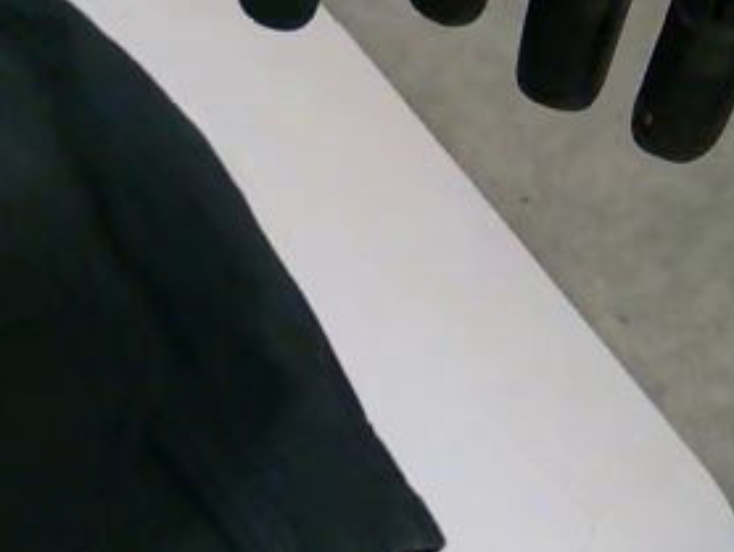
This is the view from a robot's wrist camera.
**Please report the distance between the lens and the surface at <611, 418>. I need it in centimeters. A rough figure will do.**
61 centimeters, roughly.

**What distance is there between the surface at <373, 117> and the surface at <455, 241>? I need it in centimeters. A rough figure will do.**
Around 9 centimeters, point to point.

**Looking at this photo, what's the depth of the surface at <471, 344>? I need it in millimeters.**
About 516 millimeters from the camera.

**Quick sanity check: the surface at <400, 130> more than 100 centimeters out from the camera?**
No.

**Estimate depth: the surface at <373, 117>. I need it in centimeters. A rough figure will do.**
Close to 61 centimeters.

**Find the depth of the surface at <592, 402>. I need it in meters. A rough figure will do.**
0.60 meters, roughly.

